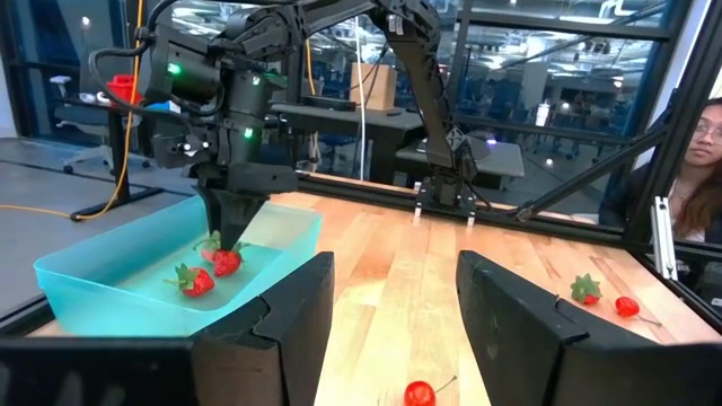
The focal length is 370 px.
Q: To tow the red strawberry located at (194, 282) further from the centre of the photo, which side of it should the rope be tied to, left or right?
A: left
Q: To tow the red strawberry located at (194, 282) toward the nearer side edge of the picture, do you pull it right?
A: no
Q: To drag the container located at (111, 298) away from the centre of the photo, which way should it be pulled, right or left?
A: left
